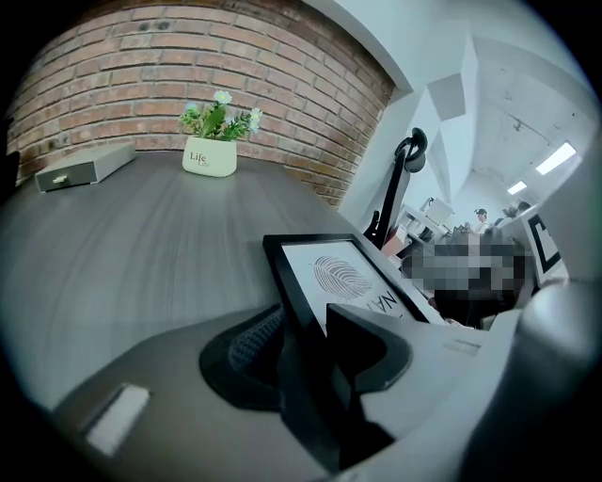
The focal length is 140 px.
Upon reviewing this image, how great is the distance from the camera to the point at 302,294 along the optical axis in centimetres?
11.7

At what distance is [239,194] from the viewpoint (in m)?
0.238

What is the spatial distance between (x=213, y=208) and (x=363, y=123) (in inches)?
32.97

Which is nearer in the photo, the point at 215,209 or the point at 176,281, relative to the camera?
the point at 176,281

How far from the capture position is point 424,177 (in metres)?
1.401

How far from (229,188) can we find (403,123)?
0.885m

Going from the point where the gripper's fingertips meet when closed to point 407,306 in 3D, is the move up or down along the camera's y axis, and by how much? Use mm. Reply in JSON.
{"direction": "down", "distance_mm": 33}

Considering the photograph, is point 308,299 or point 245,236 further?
point 245,236

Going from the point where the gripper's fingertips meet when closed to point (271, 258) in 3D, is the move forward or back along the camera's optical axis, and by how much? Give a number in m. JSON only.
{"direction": "forward", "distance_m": 0.028}

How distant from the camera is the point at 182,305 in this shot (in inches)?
3.14

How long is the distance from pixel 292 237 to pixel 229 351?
0.134m

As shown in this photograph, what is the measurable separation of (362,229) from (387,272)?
2.406 ft

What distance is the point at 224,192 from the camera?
22.6cm

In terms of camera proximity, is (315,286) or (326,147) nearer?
(315,286)

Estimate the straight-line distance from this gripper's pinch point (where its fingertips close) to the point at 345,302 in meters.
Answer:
0.039

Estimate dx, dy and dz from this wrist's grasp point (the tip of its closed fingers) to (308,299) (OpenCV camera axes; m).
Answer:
(-0.003, 0.001, 0.007)

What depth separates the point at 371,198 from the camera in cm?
75.6

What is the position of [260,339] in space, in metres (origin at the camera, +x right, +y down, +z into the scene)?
(-0.023, 0.055, 0.066)

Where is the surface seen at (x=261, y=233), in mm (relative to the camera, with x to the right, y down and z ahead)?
(-52, -5, 175)

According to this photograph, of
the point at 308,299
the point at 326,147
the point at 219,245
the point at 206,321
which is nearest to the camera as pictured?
the point at 206,321

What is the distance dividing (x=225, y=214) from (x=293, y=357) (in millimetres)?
182

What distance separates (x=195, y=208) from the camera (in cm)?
16.7

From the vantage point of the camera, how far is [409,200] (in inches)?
60.41

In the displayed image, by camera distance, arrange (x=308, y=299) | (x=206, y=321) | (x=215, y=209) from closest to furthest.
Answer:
(x=206, y=321)
(x=308, y=299)
(x=215, y=209)

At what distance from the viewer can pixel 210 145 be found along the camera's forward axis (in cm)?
22.5

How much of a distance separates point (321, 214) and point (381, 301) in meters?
0.197

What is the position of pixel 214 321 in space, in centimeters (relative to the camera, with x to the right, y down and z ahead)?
(-6.2, 6.0, 8.3)
